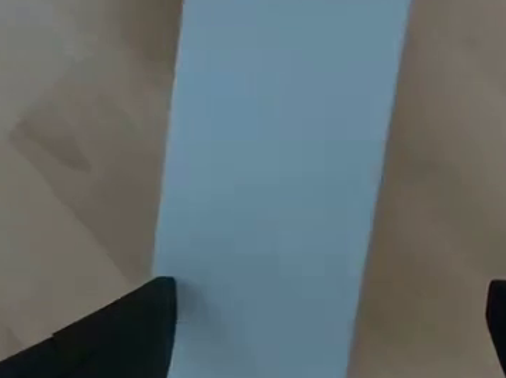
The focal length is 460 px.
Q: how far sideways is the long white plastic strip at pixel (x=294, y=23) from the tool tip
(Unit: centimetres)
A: Taken left-right from the claw, the long white plastic strip is located 0.8cm left.
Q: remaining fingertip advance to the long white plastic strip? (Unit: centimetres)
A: The forward distance from the fingertips along the approach axis to the long white plastic strip is 1.6cm.
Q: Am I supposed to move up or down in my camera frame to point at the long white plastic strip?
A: The gripper, to aim squarely at the long white plastic strip, must move in the image up.
